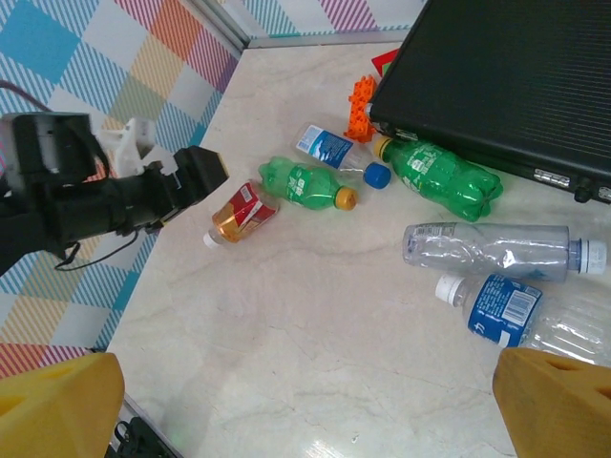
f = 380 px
<question>The yellow cap seen at column 347, row 197: which way does the black case seen at column 501, row 81 have to move to get there, right or left? Format: JSON</question>
<answer>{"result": "left"}</answer>
<question>Would the gripper's fingertips need to travel 20 cm or less in a straight line to reach the small green bottle seen at column 310, row 186? Format: JSON</question>
<answer>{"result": false}</answer>
<question>Could you check whether the blue-capped bottle seen at column 345, row 155 is right or left of the gripper in this image? Format: JSON</question>
<answer>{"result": "right"}</answer>
